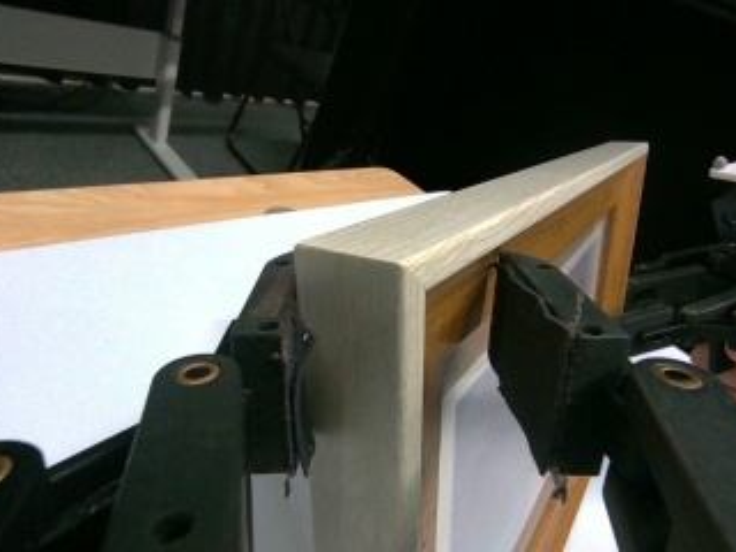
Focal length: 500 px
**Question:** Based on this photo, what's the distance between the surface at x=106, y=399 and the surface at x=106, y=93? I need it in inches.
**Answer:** ~85 inches

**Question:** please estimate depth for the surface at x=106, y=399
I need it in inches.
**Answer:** ~10 inches

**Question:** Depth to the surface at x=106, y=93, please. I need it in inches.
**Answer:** ~80 inches

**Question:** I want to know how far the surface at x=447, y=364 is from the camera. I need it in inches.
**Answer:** ~4 inches

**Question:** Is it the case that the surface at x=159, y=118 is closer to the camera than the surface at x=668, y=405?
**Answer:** nope

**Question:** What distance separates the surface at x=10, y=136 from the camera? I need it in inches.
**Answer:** ~61 inches

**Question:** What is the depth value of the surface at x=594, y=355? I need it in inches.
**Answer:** ~3 inches

